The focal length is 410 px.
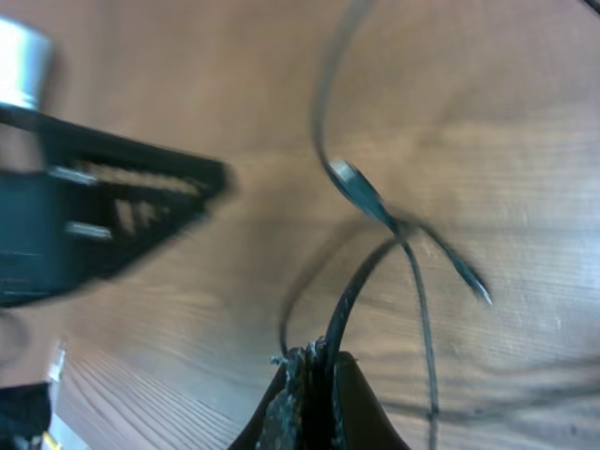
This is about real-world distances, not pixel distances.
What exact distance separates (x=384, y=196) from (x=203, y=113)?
31.5 centimetres

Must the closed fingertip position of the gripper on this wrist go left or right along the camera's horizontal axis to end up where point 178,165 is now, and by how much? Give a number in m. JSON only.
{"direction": "left", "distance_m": 0.060}

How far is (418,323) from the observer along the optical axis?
11.74 inches

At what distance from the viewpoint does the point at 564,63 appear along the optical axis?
25.0 centimetres

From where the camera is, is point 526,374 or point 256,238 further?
point 256,238

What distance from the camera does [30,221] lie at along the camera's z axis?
0.158 metres

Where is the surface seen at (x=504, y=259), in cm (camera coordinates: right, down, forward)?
(13.7, 2.3, 26.1)

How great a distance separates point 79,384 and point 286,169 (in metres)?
0.554

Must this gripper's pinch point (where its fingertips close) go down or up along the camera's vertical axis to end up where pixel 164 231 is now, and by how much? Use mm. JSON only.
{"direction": "up", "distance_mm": 31}

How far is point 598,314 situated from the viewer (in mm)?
221

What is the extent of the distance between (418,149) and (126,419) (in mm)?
535

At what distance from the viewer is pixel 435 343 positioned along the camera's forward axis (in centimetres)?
28.7

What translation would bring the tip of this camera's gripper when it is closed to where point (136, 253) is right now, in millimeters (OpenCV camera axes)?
(-72, -23, 74)

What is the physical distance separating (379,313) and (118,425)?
0.469m

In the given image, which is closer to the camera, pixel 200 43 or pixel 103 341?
pixel 200 43

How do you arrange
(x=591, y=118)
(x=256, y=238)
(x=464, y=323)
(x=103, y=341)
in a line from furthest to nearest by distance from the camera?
1. (x=103, y=341)
2. (x=256, y=238)
3. (x=464, y=323)
4. (x=591, y=118)

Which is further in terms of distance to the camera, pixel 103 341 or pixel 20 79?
pixel 103 341

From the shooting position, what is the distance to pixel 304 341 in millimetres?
373

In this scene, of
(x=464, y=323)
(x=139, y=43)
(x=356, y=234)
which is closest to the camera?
(x=464, y=323)

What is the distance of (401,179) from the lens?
32.3 cm

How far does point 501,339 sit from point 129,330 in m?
0.520

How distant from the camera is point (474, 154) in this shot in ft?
0.933

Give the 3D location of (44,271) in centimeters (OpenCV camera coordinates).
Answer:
(-9.3, 1.7, 15.5)

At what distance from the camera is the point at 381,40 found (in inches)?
14.01

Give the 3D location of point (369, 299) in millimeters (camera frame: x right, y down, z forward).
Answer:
(58, 61, 330)

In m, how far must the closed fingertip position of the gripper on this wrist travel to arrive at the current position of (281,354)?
0.310

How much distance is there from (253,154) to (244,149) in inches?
0.74
